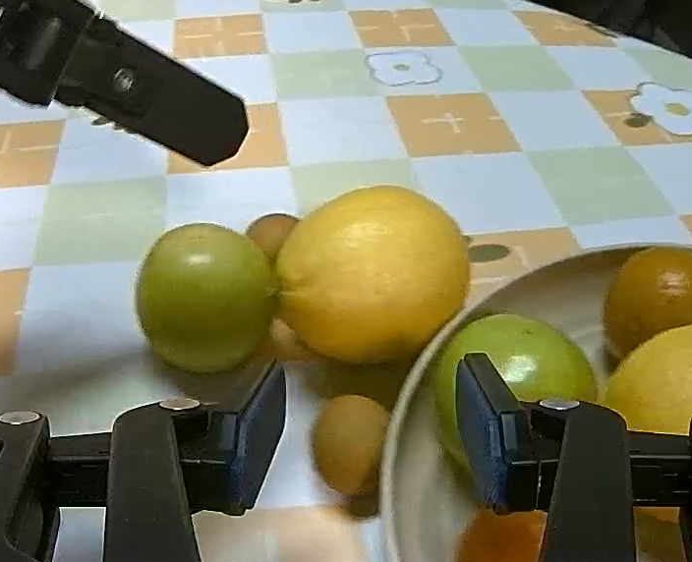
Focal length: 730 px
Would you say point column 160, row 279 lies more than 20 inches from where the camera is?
No.
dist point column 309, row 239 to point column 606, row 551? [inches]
Approx. 6 inches.
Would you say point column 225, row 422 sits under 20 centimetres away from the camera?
Yes.
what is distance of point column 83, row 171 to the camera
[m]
Approx. 0.32 metres.
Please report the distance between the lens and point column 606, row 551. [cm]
Approx. 6 centimetres.
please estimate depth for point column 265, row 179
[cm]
Approx. 32 centimetres.
